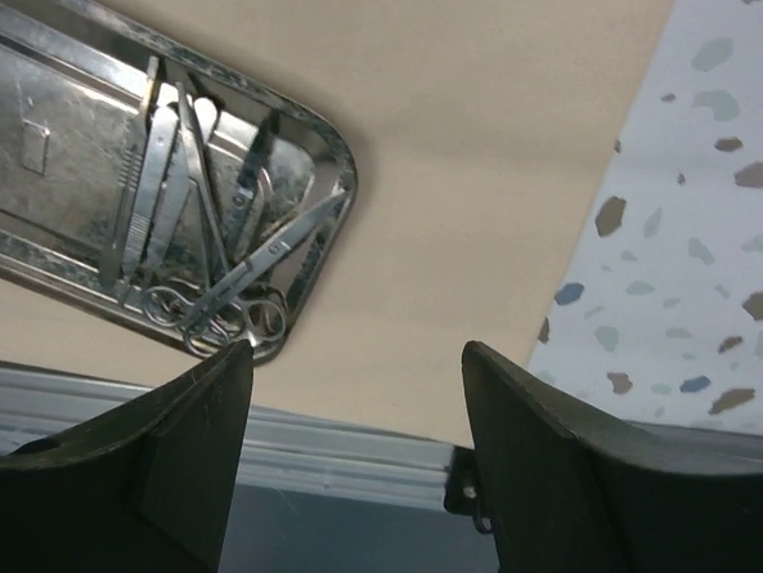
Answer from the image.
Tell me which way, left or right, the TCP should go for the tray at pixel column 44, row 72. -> The tray at pixel column 44, row 72? left.
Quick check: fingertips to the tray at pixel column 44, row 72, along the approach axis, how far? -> About 5.5 inches along the axis.
